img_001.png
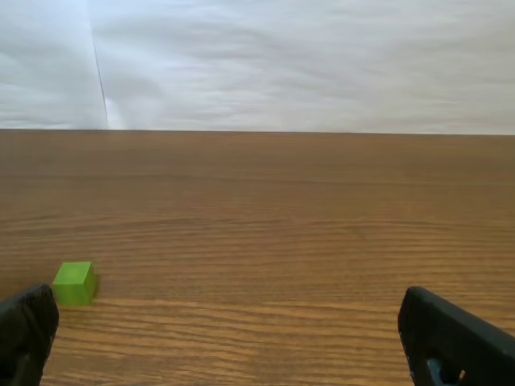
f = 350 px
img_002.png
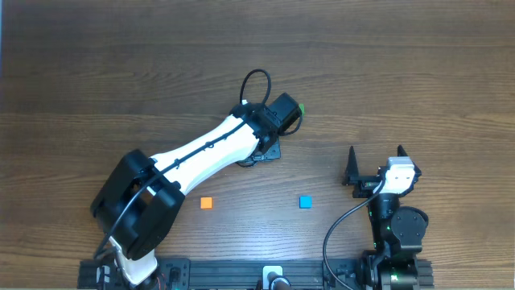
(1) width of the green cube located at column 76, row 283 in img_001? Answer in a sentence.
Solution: The green cube located at column 76, row 283 in img_001 is approximately 3.6 centimetres in width.
